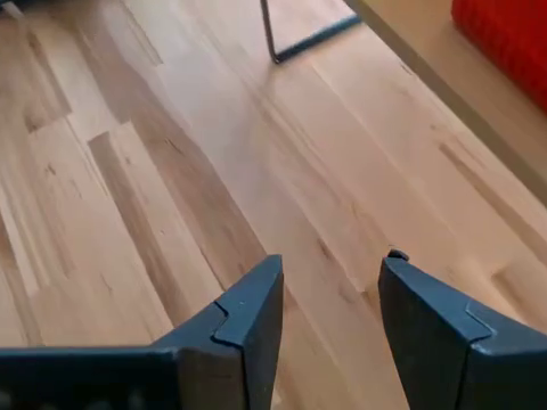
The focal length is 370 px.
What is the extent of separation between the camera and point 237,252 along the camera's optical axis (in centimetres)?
30.0

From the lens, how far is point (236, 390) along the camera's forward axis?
5.4 centimetres

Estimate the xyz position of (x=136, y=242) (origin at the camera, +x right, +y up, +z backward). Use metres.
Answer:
(-0.112, -0.030, -0.310)

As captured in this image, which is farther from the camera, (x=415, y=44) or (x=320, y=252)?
(x=320, y=252)

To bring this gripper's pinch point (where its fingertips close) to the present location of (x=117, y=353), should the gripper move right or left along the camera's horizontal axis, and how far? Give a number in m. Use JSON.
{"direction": "left", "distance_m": 0.032}

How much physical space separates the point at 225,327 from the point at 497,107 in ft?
0.532

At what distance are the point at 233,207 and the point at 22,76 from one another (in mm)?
271

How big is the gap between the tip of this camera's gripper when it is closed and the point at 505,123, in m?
0.115

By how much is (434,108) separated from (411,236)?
0.132m

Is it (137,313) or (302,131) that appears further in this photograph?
(302,131)

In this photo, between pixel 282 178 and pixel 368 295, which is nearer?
pixel 368 295

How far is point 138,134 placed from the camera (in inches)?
13.87

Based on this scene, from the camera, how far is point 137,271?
300 millimetres

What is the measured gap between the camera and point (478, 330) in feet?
0.199

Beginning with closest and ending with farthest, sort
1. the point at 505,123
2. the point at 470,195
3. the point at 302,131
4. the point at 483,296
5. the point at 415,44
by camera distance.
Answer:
1. the point at 505,123
2. the point at 415,44
3. the point at 483,296
4. the point at 470,195
5. the point at 302,131

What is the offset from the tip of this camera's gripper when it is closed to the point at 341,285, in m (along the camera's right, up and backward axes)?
(0.035, -0.043, -0.175)

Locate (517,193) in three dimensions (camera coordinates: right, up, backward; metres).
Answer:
(0.210, 0.010, -0.301)

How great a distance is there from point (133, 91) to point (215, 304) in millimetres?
351

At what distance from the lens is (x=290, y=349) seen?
0.879 ft

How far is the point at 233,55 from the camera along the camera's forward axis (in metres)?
0.383

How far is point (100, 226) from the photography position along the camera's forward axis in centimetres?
31.8

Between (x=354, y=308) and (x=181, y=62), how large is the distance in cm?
29.4

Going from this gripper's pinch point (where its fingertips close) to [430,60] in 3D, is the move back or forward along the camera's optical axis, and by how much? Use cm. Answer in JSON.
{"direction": "forward", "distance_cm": 6.8}

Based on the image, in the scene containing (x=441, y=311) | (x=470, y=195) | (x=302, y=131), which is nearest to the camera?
(x=441, y=311)

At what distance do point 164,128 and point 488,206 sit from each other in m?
0.297

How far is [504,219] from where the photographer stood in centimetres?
29.3

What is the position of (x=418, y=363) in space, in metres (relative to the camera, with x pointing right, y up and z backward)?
(0.031, -0.034, -0.077)
